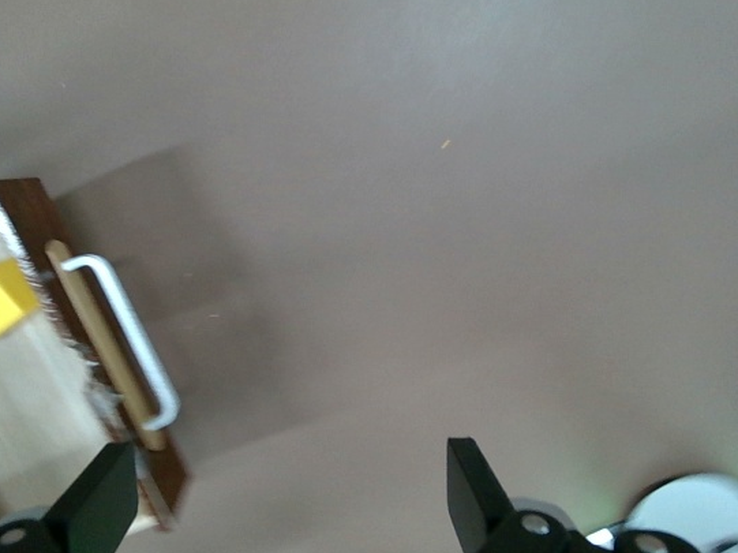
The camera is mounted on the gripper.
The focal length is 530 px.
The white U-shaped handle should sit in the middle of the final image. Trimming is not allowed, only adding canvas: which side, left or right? Left.
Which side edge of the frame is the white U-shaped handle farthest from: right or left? Right.
